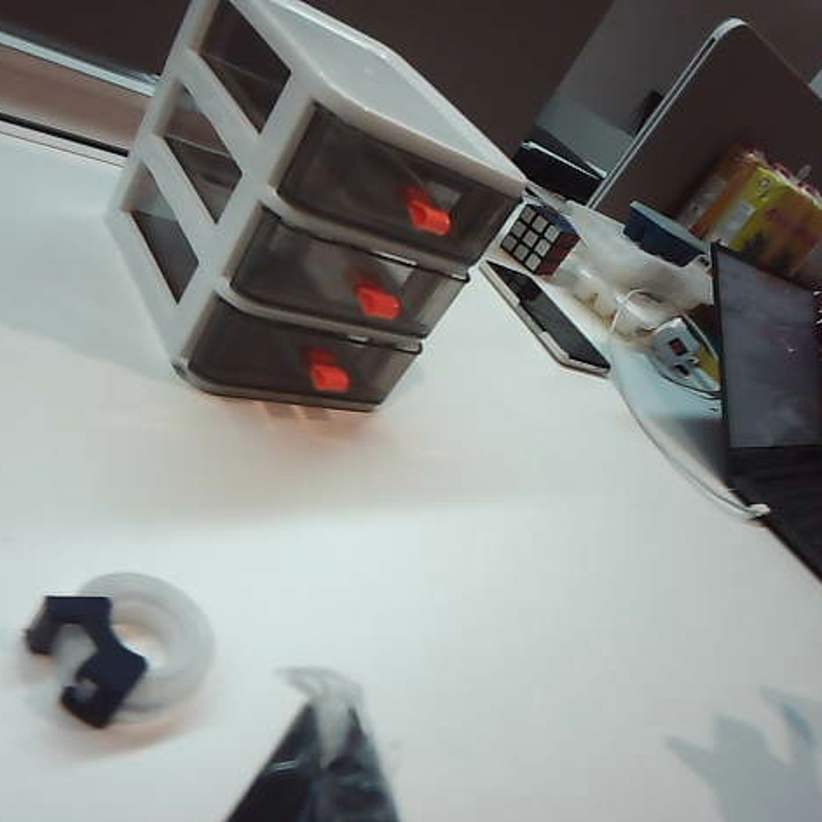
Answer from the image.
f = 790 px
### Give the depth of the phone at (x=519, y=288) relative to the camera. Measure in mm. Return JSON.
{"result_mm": 806}

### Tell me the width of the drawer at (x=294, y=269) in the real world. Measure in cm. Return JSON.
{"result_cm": 4}

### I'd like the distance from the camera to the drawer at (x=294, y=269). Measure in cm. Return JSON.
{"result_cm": 37}

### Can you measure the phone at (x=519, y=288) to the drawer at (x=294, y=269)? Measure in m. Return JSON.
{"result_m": 0.47}

